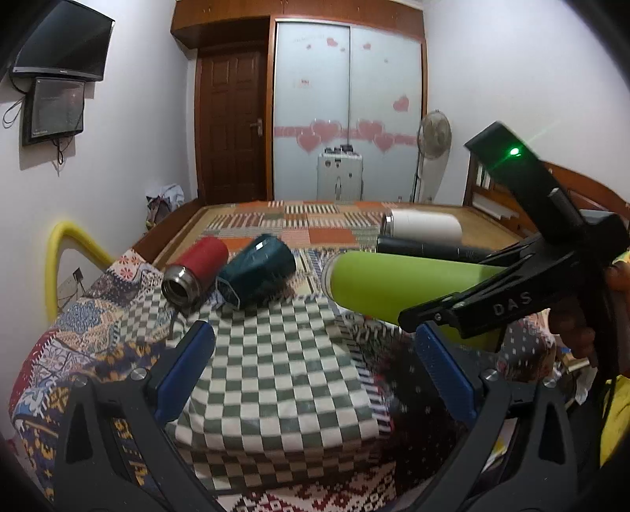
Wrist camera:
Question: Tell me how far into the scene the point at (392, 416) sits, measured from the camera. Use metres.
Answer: 0.153 metres

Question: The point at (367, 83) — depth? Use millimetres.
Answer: 1827 millimetres

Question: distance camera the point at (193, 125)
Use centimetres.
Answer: 228.7 centimetres

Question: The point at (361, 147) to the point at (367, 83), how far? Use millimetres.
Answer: 654 millimetres

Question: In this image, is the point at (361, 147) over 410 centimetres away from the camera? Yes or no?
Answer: No

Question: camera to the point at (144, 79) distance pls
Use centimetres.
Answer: 117.4 centimetres

